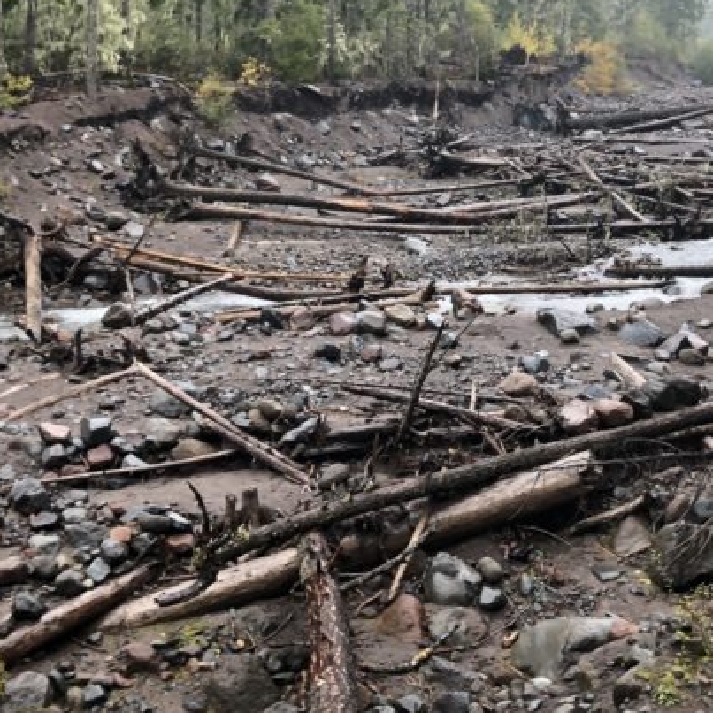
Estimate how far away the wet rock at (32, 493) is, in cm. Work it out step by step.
Edges: (7, 495), (51, 495)
Actual size ≈ 35.9 cm
Apparent size = 51 - 7 = 44 px
Focal length ≈ 840 px
Distance = focal length * actual size / apparent size = 840 * 35.9 / 44 = 685.4 cm
